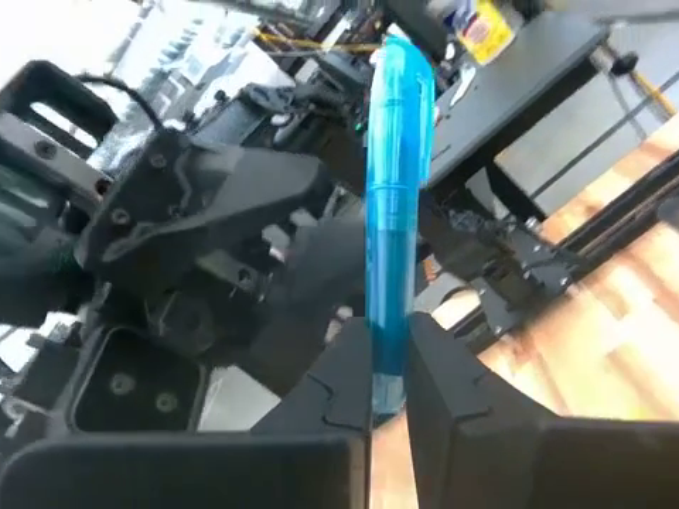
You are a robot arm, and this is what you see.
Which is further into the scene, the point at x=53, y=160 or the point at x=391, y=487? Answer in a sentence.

When the point at x=53, y=160 and the point at x=391, y=487 are compared by camera distance, the farther is the point at x=391, y=487.

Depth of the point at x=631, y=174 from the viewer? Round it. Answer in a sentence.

The camera's distance to the point at x=631, y=174 comes out to 26 in.

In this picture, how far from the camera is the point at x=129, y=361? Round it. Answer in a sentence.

The depth of the point at x=129, y=361 is 7 in.

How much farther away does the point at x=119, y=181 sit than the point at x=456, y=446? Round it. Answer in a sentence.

The offset in depth of the point at x=119, y=181 relative to the point at x=456, y=446 is 4 in.

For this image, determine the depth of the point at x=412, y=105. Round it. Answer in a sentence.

The camera is separated from the point at x=412, y=105 by 4 in.

